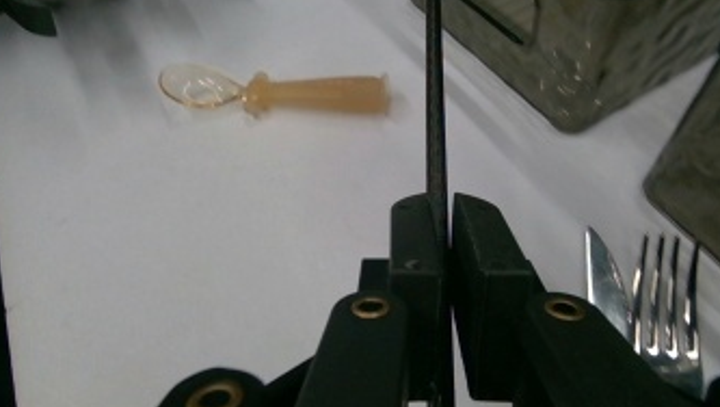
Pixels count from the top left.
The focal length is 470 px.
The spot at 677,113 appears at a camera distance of 21.6cm.
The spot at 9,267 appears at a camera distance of 23.5cm.
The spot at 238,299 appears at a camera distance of 20.4cm.
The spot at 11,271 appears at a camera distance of 23.4cm.
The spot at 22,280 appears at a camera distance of 23.0cm.
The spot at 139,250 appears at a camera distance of 22.8cm.
